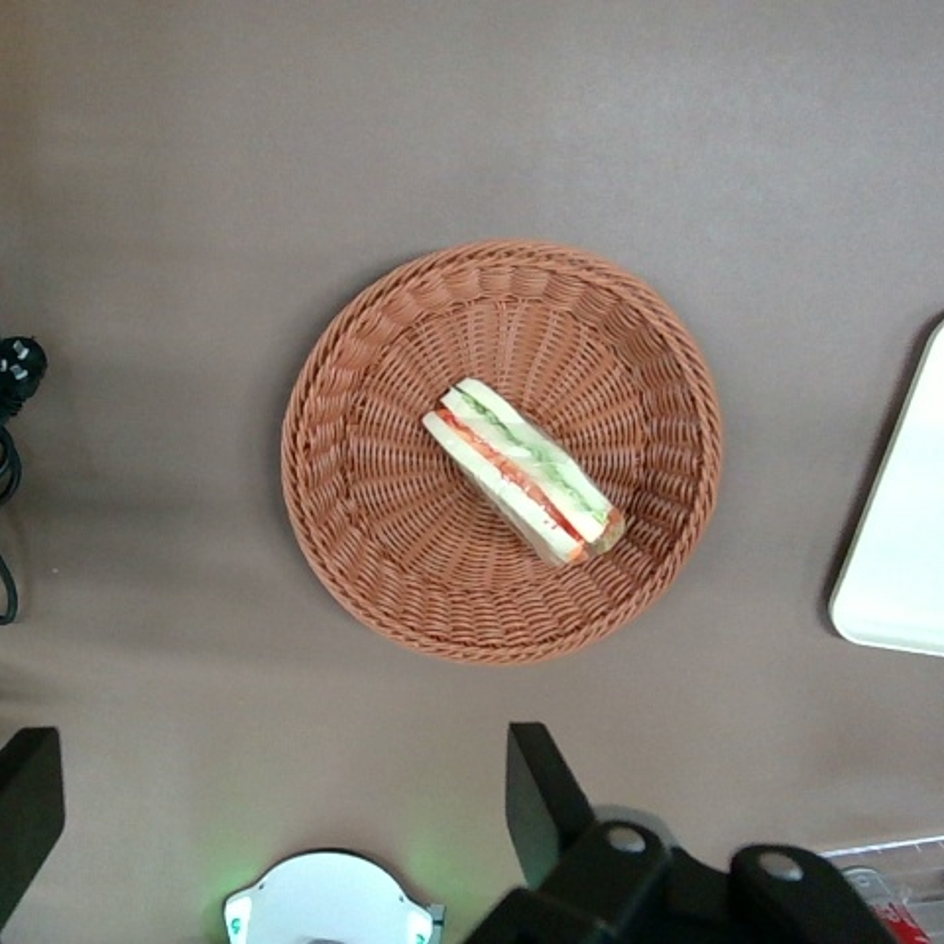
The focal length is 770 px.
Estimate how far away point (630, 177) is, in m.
0.503
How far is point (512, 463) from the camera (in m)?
0.481
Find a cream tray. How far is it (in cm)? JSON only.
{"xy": [935, 530], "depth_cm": 57.6}
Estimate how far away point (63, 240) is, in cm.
51.8
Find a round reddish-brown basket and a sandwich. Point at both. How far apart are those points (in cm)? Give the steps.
Round reddish-brown basket: at (356, 569), depth ≈ 55.3 cm
Sandwich: at (524, 474), depth ≈ 47.4 cm
Difference across the image ≈ 12.6 cm
Depth difference = 55.3 - 47.4 = 7.9 cm
Straight-line distance = √(difference across the image² + depth difference²) = √(12.6² + 7.9²) = 14.9 cm
